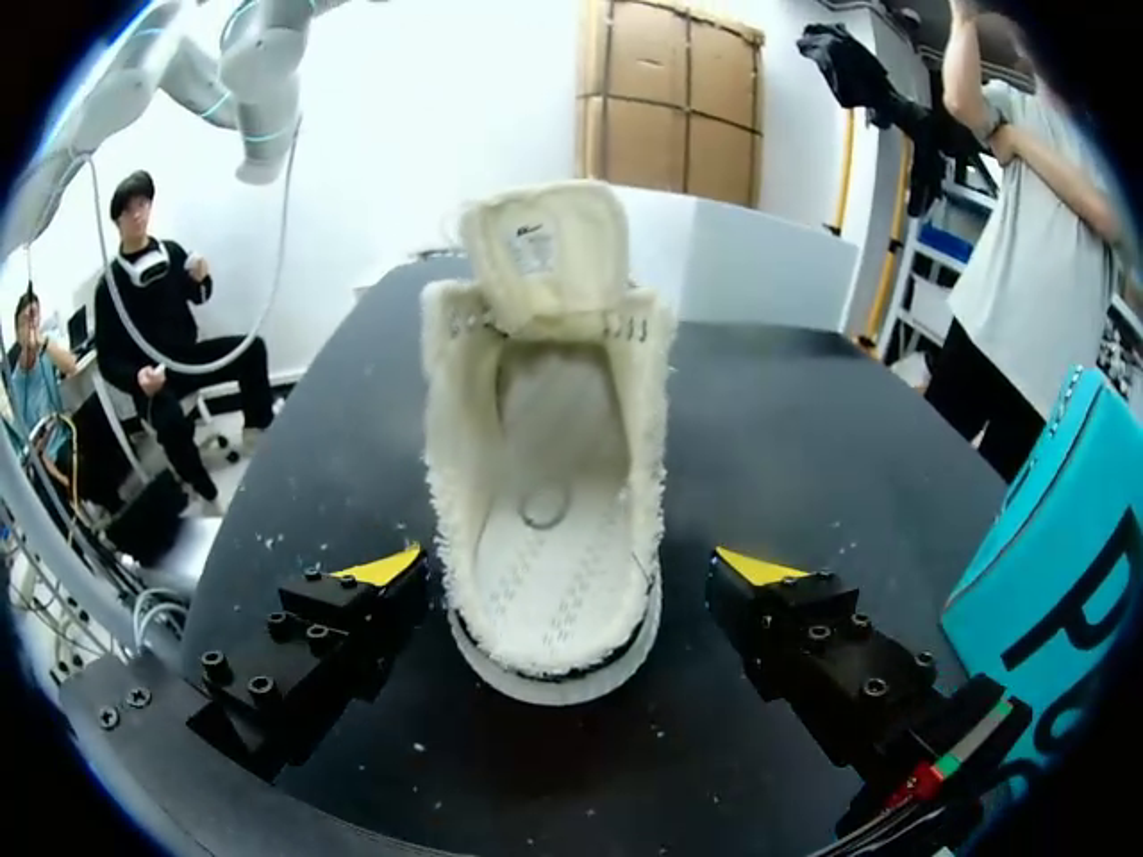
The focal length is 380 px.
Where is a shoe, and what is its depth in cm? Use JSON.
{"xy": [554, 500], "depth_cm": 16.6}
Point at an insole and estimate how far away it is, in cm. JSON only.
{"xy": [565, 536], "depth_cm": 15.1}
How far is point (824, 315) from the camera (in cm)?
43.5
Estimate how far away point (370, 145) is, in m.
1.041
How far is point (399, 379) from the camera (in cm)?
27.3
